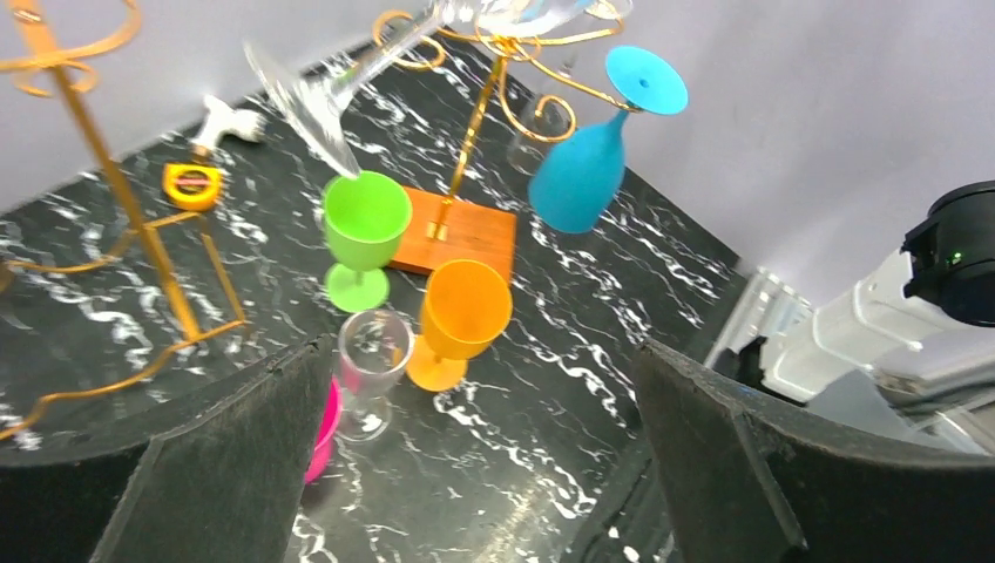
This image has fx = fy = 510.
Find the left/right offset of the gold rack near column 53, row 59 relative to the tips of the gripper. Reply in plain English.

Relative to the jaws, the side-to-side position of the gold rack near column 53, row 59 is 23.7 cm to the left.

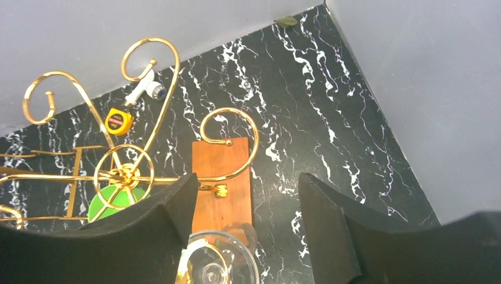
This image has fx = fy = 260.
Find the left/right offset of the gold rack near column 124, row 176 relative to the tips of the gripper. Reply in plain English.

Relative to the jaws, the side-to-side position of the gold rack near column 124, row 176 is 11.0 cm to the left.

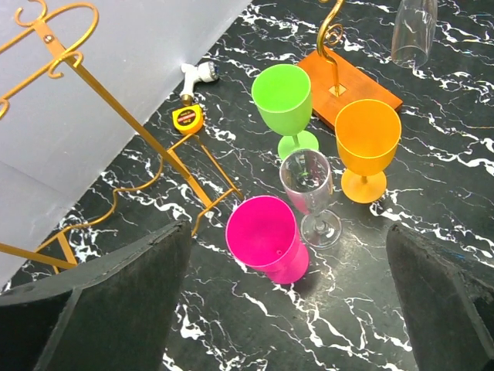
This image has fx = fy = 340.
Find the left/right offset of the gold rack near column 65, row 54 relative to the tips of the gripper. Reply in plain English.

Relative to the jaws, the side-to-side position of the gold rack near column 65, row 54 is 20.2 cm to the left.

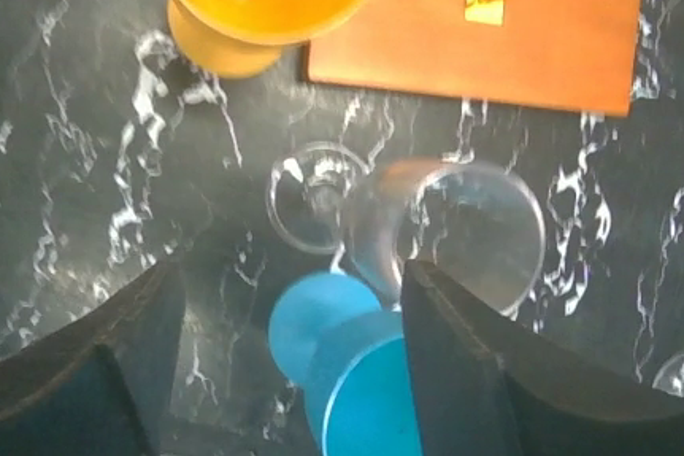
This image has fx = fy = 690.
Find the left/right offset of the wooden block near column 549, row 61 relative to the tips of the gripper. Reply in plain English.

Relative to the jaws, the side-to-side position of the wooden block near column 549, row 61 is 16.1 cm to the right.

